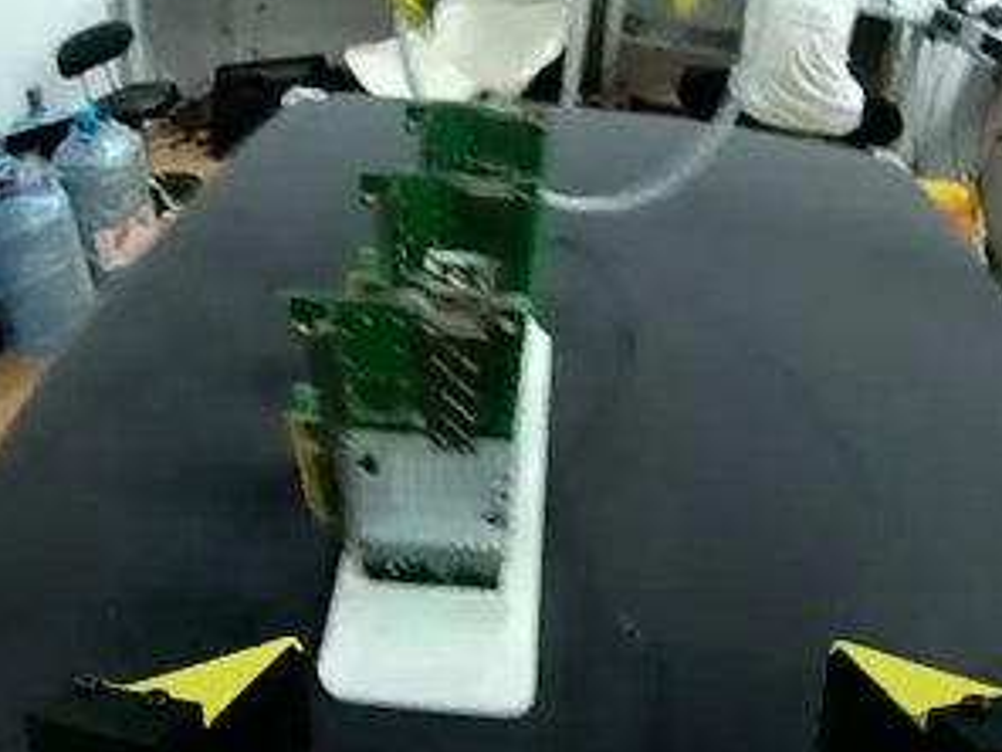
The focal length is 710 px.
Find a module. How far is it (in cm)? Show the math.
Pixel: (414, 350)
Edges: (297, 328), (522, 351)
Span in pixels = √((522 - 297)² + (351 - 328)²) = 226 px
Actual span ≈ 6.0 cm
Distance = focal length · actual span / span in pixels = 710 · 6.0 / 226 = 18.8 cm
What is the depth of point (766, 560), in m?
0.307
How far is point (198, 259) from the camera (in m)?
0.446
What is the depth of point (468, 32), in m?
1.874
